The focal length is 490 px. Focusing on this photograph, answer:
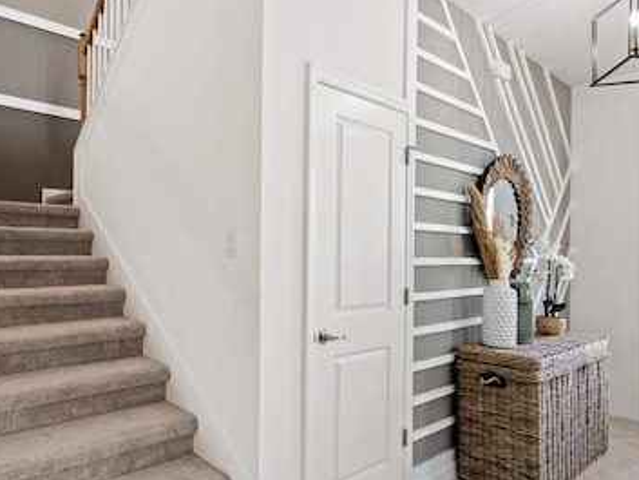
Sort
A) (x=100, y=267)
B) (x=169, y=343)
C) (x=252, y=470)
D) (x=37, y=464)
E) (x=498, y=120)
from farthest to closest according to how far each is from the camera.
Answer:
(x=498, y=120)
(x=100, y=267)
(x=169, y=343)
(x=252, y=470)
(x=37, y=464)

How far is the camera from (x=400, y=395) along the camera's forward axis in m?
2.64

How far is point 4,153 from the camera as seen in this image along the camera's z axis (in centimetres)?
378

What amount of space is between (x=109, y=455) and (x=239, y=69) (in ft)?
5.50

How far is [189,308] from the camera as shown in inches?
88.4

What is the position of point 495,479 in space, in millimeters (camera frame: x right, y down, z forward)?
(926, 1316, 2866)

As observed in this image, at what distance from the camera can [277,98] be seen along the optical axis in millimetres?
2008

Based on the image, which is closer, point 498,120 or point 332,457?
point 332,457

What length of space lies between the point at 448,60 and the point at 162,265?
81.8 inches

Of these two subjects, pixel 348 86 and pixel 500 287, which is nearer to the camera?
pixel 348 86

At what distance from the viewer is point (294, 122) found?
81.7 inches

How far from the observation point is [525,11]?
11.2 feet

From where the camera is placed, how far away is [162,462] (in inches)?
80.0

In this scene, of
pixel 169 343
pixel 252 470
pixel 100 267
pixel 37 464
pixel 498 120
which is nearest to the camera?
pixel 37 464

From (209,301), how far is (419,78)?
5.65ft

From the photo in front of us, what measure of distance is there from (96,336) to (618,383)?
13.7 ft

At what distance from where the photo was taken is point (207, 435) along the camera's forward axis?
6.87 ft

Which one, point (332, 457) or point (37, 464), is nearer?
point (37, 464)

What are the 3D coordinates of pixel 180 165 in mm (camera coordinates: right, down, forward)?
(-695, -366, 2337)

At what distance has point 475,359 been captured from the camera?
299 cm

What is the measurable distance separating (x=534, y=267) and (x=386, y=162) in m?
1.90

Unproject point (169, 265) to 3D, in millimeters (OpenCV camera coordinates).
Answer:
(-770, 128, 2378)

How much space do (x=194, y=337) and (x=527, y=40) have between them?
3.14 meters
